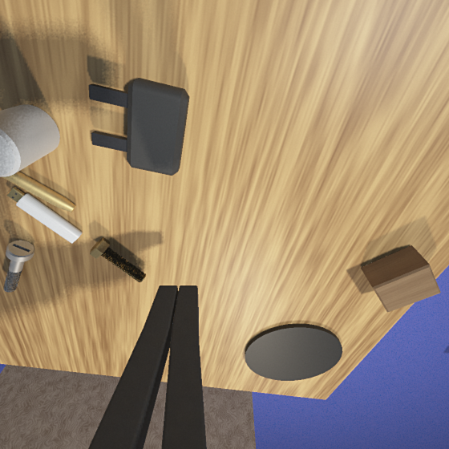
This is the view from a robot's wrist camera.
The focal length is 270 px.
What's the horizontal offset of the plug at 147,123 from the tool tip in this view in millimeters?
15mm to the left

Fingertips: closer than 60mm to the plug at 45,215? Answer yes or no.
no

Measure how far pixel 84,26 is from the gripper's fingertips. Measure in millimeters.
127mm

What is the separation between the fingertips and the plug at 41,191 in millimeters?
103mm

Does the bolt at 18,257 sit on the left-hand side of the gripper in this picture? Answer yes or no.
yes

